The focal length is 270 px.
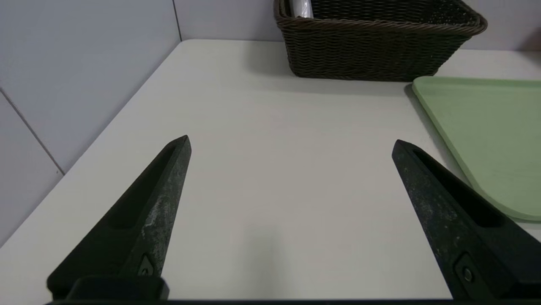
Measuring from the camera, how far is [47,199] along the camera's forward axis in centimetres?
26.7

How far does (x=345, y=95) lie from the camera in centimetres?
41.0

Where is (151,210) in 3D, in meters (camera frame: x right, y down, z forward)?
(-0.035, 0.016, 0.079)

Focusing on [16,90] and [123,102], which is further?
[123,102]

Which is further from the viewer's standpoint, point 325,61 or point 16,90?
point 325,61

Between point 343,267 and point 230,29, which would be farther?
point 230,29

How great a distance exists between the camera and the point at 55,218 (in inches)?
9.85

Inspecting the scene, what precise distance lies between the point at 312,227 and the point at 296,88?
0.250 meters

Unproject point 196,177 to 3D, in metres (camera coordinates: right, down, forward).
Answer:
(-0.077, 0.024, 0.289)

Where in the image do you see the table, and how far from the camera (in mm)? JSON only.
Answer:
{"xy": [274, 170], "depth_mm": 297}

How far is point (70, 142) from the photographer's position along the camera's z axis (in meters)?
0.302

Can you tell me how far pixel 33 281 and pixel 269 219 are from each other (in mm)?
190

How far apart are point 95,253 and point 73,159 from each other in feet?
0.996

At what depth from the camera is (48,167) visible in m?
0.275

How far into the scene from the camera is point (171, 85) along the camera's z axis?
437 millimetres

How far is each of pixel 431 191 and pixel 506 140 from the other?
33.4 centimetres

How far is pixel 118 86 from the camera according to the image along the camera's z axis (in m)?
0.384

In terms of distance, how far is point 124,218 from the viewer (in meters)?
0.076
